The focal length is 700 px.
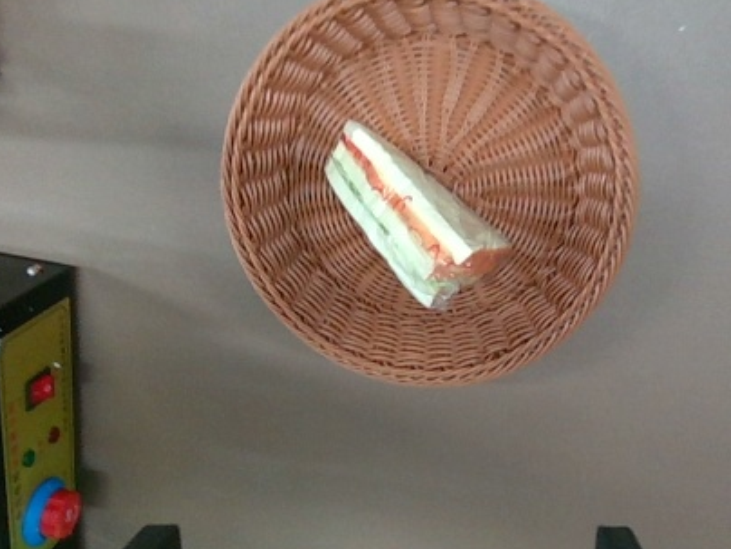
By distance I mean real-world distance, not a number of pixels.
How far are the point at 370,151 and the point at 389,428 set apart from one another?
25.7 centimetres

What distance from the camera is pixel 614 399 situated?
576 mm

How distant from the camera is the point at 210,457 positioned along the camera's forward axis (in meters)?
0.659

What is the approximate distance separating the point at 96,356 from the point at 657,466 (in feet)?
1.658

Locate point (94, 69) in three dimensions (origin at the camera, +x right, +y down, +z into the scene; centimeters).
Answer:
(-20.1, -15.3, 56.2)

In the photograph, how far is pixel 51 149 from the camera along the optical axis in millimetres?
589

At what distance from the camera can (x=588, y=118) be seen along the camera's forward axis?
478 mm

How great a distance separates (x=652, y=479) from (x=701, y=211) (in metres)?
0.244

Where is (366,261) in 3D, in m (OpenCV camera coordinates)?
(0.002, -0.009, 0.563)

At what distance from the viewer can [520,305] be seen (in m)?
0.539

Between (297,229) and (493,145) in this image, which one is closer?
(493,145)

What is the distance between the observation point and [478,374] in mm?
529

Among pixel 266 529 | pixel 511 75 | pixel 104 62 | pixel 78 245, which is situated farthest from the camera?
pixel 266 529

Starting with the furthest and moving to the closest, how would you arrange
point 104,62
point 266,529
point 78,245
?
point 266,529 > point 78,245 > point 104,62

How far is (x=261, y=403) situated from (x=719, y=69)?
1.500 ft

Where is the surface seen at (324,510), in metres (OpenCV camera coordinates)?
(-0.037, 0.222, 0.658)

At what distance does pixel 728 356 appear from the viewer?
548mm

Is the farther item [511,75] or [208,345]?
[208,345]

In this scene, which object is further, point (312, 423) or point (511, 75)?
point (312, 423)

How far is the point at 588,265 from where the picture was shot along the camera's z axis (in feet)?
1.638

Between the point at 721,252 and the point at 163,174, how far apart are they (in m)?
0.444

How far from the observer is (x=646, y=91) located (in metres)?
0.498

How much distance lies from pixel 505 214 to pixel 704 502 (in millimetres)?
326
